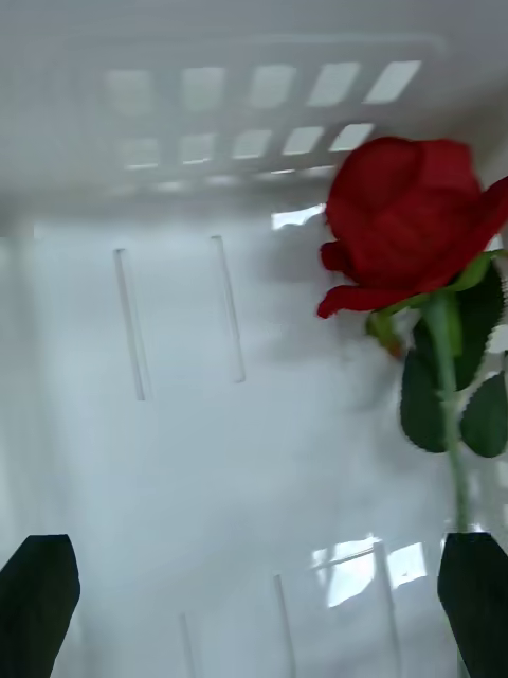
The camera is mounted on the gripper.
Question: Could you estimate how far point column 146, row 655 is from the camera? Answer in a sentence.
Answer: It's roughly 204mm from the lens.

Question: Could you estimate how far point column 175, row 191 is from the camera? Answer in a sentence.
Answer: It's roughly 206mm from the lens.

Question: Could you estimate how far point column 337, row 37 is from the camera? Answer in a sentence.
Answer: It's roughly 127mm from the lens.

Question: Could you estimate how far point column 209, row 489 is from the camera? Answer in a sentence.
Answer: It's roughly 205mm from the lens.

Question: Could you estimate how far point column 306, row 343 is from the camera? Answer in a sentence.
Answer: It's roughly 218mm from the lens.

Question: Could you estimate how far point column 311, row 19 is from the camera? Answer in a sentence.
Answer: It's roughly 120mm from the lens.

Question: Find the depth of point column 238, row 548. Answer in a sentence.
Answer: The depth is 208mm.

